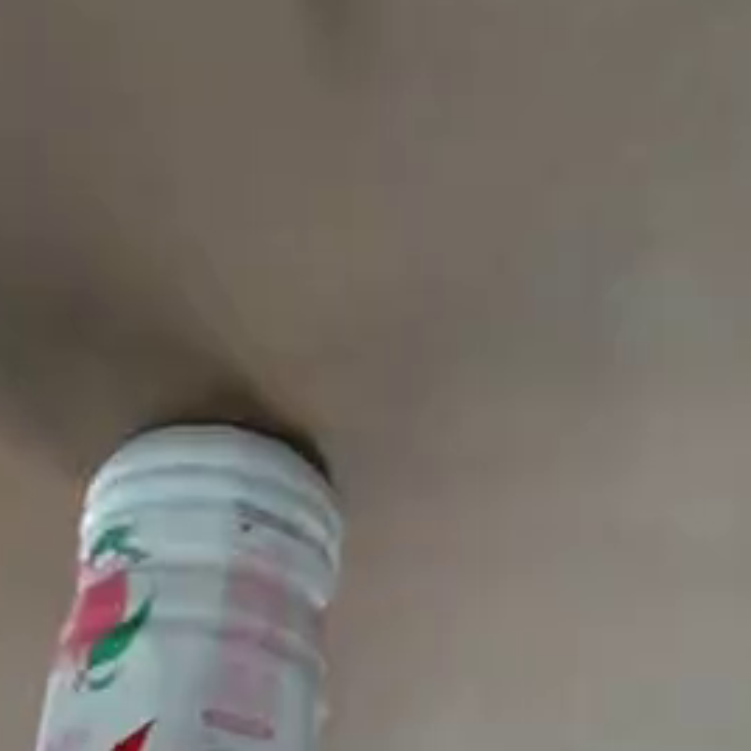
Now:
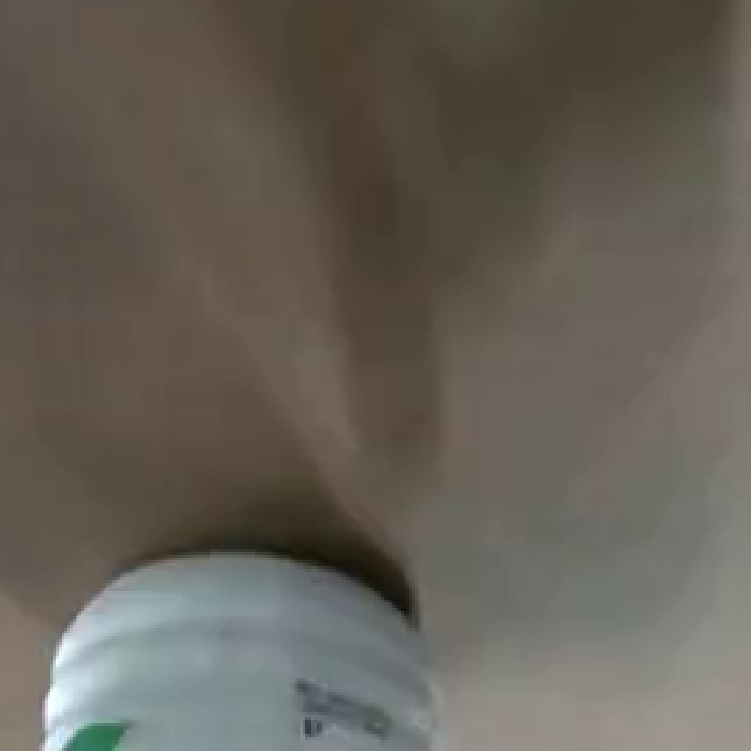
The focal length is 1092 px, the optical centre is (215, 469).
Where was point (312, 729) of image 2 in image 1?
[246, 528]
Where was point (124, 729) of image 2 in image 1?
[133, 528]
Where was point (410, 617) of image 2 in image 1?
[323, 470]
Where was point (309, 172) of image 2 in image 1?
[229, 196]
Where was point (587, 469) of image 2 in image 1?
[417, 369]
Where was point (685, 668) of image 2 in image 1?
[511, 508]
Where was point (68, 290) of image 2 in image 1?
[96, 259]
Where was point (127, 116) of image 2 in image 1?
[127, 166]
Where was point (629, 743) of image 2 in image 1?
[487, 567]
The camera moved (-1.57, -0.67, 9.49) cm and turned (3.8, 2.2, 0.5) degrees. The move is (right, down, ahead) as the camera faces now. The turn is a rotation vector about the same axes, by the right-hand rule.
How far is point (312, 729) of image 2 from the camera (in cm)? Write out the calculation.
Same point in image 1: (246, 528)
Lens distortion: small
Corrected for the turn = (246, 528) rotated by (-3.8, -2.2, -0.5) degrees = (205, 601)
Shift in y = 601 - 729 = -128 px
Pixels from centre = 601 - 469 = 132 px
Depth = (focal length * move down - pixels from centre * move ahead) / shift = (1092 * (-0.67) - 132 * 9.49) / (-128) = (-731.64 - 1252.68) / (-128) = -1984.32 / (-128) = 15.5 cm
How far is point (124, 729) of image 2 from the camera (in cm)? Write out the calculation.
Same point in image 1: (133, 528)
Lens distortion: small
Corrected for the turn = (133, 528) rotated by (-3.8, -2.2, -0.5) degrees = (91, 602)
Shift in y = 602 - 729 = -127 px
Pixels from centre = 602 - 469 = 133 px
Depth = (focal length * move down - pixels from centre * move ahead) / shift = (1092 * (-0.67) - 133 * 9.49) / (-127) = (-731.64 - 1262.17) / (-127) = -1993.81 / (-127) = 15.7 cm
